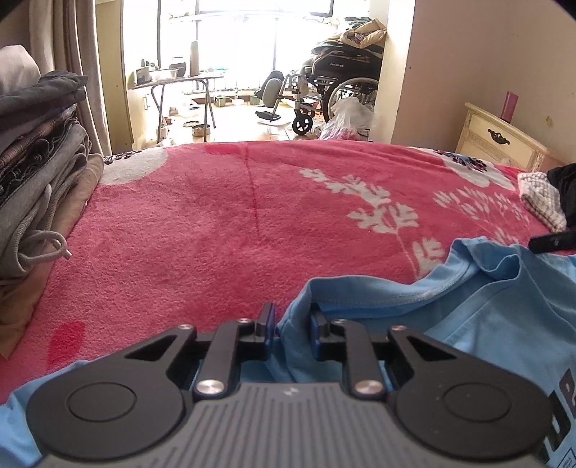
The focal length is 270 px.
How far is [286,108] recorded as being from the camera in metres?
2.02

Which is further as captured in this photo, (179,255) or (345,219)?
(345,219)

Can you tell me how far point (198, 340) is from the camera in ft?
0.29

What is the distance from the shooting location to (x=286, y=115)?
2.00m

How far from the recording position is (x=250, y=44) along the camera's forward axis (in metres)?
2.27

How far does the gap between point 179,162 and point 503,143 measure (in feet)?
4.42

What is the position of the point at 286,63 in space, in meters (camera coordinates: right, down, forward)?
(-0.038, -1.988, 2.442)

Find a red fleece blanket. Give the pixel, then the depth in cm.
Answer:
(216, 223), 22.6 cm

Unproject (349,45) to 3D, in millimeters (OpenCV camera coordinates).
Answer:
(379, -1288, 1344)

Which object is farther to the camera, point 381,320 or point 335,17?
point 335,17

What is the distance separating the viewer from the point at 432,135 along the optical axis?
130.9 centimetres

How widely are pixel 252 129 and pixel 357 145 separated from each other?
176.9 centimetres

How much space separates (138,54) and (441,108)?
1.95 meters

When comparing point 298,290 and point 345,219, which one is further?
point 345,219

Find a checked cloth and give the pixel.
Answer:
(540,201)

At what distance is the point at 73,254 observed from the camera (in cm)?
18.2

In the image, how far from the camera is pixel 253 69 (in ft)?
8.04

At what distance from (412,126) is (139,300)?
1.55m

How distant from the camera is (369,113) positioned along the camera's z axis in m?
1.50
